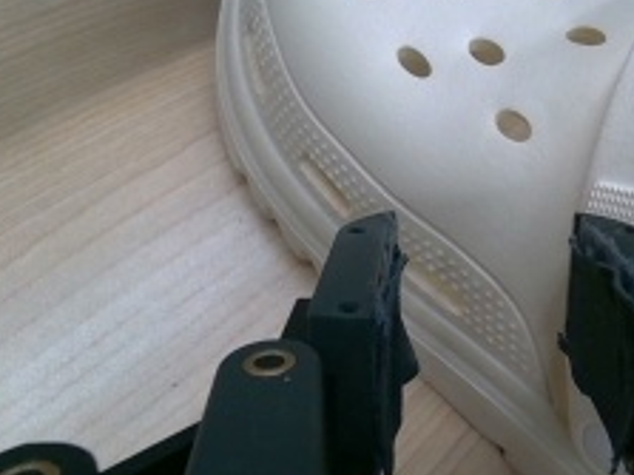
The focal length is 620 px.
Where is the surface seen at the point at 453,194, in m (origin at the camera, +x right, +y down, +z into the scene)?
(0.029, -0.009, 0.129)

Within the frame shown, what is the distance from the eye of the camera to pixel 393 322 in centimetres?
9.0

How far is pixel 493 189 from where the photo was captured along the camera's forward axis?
0.407 feet

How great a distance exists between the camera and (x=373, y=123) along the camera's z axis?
13.8 cm

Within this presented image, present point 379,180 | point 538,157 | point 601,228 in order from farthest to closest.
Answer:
point 379,180, point 538,157, point 601,228

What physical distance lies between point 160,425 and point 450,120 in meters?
0.105

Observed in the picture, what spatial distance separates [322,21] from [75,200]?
3.44 inches

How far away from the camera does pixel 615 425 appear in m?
0.079

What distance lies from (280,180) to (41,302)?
0.227 feet

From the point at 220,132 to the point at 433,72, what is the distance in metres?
0.081

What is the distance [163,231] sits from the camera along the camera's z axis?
18.2 centimetres

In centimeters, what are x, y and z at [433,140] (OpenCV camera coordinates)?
(2.5, -2.1, 13.1)

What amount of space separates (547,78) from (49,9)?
155mm

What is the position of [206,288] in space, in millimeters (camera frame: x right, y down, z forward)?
(-30, 14, 177)

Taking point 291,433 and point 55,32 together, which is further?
point 55,32

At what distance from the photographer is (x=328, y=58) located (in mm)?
143

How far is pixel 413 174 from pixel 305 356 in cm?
7.0

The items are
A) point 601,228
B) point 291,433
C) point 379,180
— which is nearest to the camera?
point 291,433

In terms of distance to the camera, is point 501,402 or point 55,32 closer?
point 501,402

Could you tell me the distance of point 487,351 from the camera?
0.139 meters

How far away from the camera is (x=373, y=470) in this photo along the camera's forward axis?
0.079 metres

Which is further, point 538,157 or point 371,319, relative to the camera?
point 538,157

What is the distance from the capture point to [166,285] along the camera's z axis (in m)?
0.177
